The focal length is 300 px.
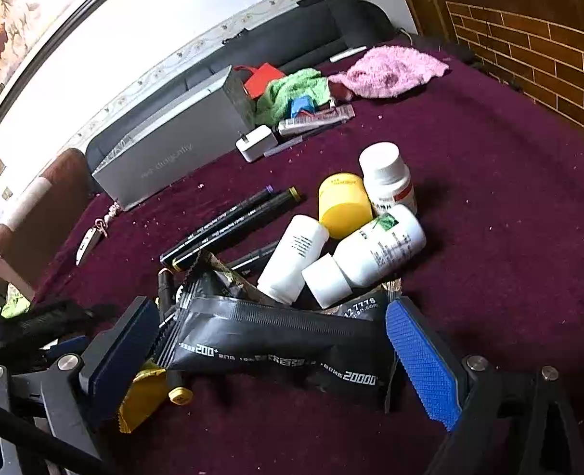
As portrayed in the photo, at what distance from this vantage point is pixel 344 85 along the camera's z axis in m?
0.349

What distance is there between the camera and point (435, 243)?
0.185 meters

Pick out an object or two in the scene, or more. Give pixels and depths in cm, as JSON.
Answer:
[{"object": "black pouch", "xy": [276, 337], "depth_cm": 13.2}, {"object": "pink cloth", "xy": [391, 72], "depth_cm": 31.8}]

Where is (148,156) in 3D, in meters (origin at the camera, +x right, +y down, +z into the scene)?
(-0.224, -0.125, 0.413)

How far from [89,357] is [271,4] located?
165.6cm

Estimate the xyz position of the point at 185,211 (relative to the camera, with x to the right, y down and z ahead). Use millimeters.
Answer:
(-141, -33, 375)

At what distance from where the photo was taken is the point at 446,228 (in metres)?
0.187

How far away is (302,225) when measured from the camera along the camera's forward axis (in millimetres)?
207

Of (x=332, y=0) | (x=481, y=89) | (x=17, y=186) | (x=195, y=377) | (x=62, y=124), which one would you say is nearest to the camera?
(x=195, y=377)

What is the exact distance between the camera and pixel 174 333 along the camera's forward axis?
146mm

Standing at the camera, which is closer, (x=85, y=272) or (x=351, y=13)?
(x=85, y=272)

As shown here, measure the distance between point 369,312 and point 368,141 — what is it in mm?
214

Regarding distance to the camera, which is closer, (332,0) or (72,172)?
(332,0)

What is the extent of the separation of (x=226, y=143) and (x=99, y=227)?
286 mm

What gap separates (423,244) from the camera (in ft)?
0.567

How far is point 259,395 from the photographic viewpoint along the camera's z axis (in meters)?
0.167

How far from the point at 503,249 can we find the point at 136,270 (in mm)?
375

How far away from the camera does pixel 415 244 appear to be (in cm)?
16.9
